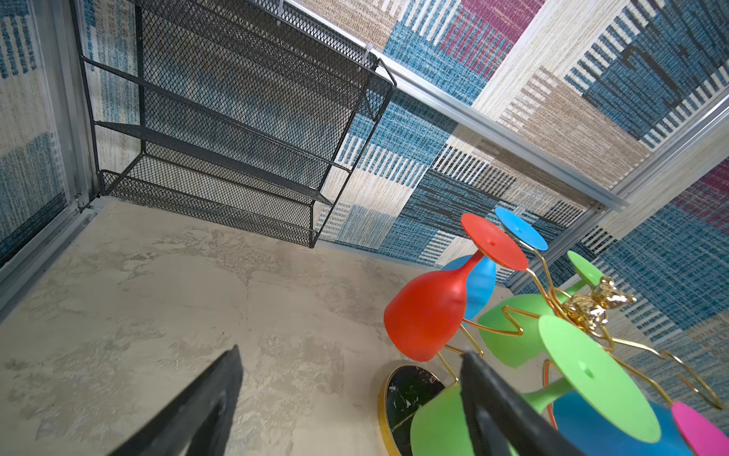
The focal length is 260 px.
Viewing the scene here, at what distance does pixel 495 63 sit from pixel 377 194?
0.329 meters

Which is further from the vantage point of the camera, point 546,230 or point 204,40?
point 546,230

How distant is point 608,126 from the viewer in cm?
59.2

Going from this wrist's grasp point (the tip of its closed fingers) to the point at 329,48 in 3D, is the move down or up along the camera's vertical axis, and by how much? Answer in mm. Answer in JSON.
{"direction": "up", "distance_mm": 291}

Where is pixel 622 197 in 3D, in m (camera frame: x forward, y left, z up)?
(0.699, -0.748, 0.058)

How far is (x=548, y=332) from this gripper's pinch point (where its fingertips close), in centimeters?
17.0

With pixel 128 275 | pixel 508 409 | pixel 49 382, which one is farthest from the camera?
pixel 128 275

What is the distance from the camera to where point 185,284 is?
41.2cm

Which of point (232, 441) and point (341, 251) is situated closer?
point (232, 441)

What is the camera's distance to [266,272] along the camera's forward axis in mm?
496

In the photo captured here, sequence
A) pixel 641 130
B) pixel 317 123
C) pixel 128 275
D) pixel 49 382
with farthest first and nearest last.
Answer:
1. pixel 641 130
2. pixel 317 123
3. pixel 128 275
4. pixel 49 382

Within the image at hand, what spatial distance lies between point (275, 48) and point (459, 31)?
307mm

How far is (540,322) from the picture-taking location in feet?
0.614

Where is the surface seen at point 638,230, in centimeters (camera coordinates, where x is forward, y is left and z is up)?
(67.6, -76.6, -2.5)

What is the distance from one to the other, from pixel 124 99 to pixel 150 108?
1.64 inches

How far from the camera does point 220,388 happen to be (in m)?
0.076

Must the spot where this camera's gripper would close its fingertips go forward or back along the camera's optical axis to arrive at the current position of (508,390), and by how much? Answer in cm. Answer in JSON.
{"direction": "back", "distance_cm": 1.8}

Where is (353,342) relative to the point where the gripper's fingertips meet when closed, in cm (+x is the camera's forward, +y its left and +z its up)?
(37.6, -0.7, -15.8)

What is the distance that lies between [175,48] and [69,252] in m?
0.325

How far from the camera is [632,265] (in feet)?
2.201

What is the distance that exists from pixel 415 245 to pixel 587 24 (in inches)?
21.29

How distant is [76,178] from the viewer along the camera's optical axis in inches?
17.65

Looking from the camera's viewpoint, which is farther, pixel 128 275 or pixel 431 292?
pixel 128 275

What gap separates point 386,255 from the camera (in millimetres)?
748

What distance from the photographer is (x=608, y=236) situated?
0.729 meters

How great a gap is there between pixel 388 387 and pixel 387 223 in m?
0.365

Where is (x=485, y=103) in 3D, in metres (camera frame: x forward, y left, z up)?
(0.516, -0.275, 0.223)
